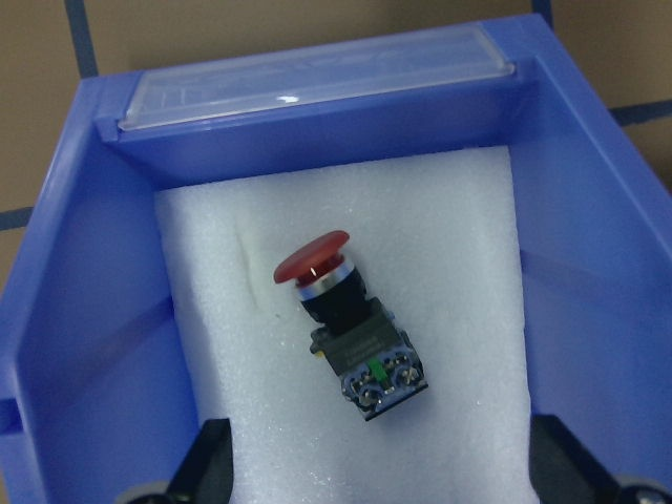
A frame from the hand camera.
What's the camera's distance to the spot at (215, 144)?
Roughly 207 millimeters.

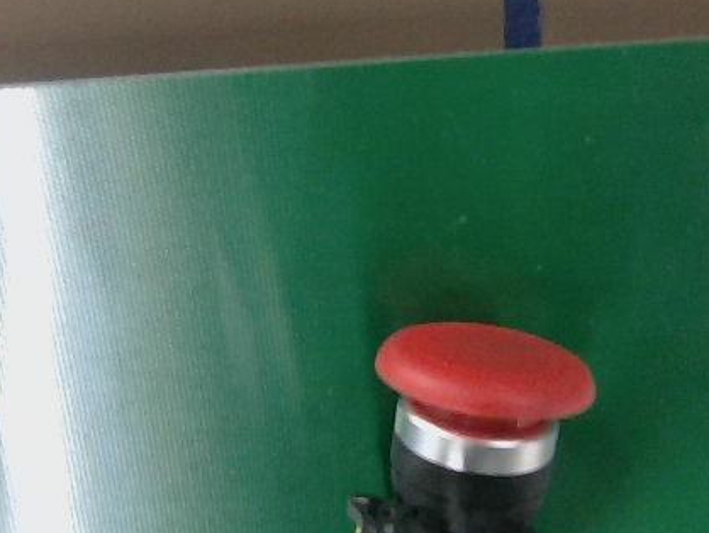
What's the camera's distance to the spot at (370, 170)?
Roughly 155 millimeters.

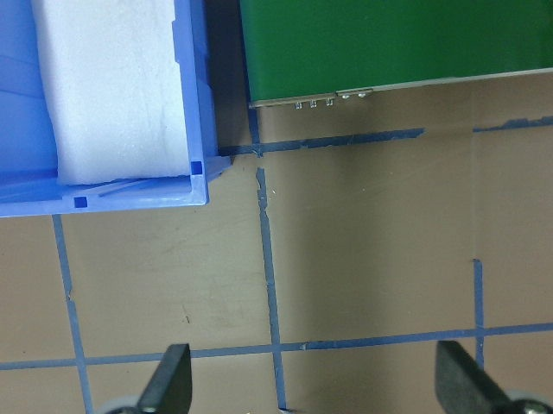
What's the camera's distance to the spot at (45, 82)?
Roughly 408 millimeters.

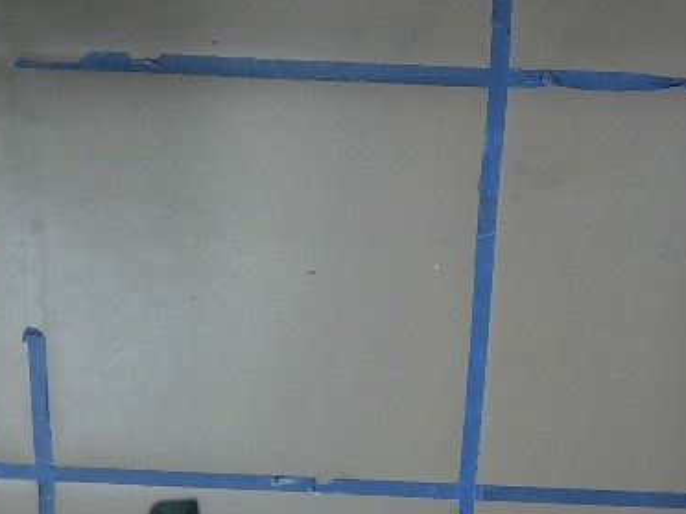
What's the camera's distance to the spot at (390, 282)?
Roughly 469 millimeters.

